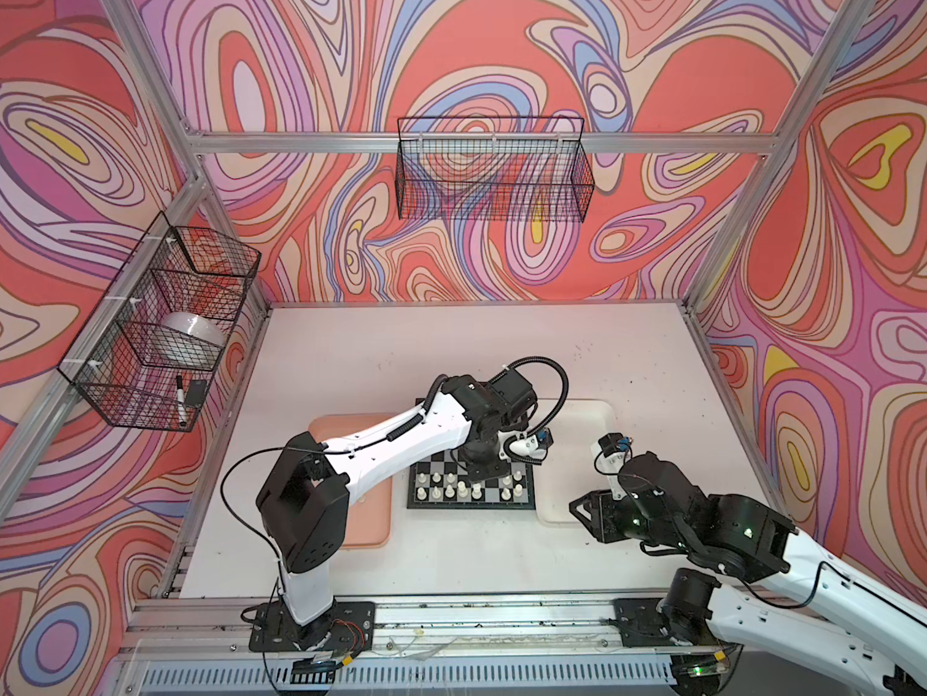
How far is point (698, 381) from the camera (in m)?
1.083
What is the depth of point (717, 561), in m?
0.489
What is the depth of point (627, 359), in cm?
112.9
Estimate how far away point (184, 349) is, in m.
0.731
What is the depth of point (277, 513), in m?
0.476
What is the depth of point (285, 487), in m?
0.473
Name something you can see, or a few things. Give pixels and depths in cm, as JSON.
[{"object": "white roll in basket", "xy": [188, 338], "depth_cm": 71.1}]
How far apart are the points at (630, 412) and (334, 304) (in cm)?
82.7
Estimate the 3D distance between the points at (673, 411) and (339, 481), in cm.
84.2
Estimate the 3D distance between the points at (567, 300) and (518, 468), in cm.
57.2
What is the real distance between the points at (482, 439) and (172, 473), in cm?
66.2
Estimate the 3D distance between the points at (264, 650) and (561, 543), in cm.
52.9
